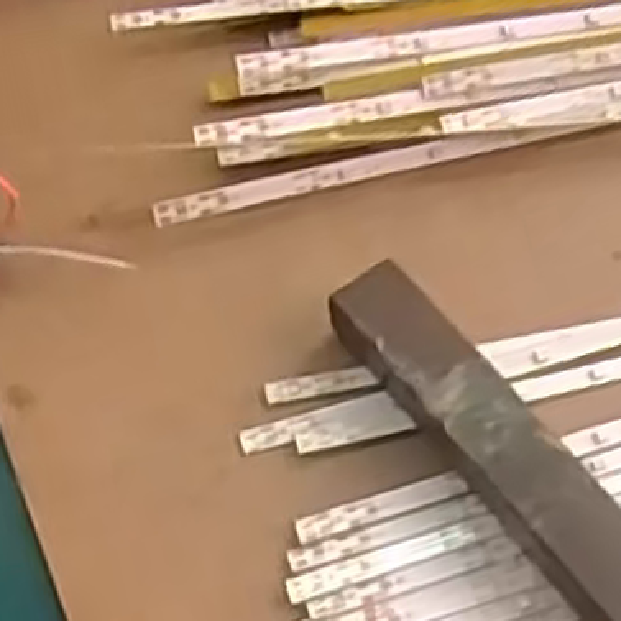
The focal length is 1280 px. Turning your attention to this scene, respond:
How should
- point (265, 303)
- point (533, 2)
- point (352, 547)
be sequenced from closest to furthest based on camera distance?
point (352, 547) < point (265, 303) < point (533, 2)

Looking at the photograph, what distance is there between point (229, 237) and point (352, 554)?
89 mm

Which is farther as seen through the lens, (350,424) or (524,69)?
(524,69)

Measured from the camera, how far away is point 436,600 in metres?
0.29

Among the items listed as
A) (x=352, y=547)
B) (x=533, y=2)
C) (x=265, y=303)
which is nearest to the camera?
(x=352, y=547)

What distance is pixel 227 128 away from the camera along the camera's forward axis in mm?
336

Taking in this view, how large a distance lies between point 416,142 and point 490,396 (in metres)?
0.08

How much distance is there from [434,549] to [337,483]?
0.03 m

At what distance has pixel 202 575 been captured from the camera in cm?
29.4

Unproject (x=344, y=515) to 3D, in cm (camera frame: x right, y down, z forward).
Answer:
(0.8, 4.8, 29.7)

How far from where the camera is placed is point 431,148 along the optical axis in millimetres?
342

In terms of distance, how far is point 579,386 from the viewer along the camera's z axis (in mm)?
314

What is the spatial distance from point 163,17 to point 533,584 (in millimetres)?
188

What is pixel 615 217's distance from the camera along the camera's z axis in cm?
33.5

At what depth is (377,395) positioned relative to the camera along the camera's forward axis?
12.32 inches

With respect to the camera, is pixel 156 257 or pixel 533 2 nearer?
pixel 156 257

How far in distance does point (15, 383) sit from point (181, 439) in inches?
1.73

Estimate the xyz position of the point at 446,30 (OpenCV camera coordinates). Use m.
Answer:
(0.038, -0.078, 0.353)

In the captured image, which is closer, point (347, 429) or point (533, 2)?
point (347, 429)

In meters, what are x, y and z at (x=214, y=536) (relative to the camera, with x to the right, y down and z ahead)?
(-0.022, 0.052, 0.298)

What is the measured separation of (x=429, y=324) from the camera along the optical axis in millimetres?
305

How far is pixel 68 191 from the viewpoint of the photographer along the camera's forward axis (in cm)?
34.9

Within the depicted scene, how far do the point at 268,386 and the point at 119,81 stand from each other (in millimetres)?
108
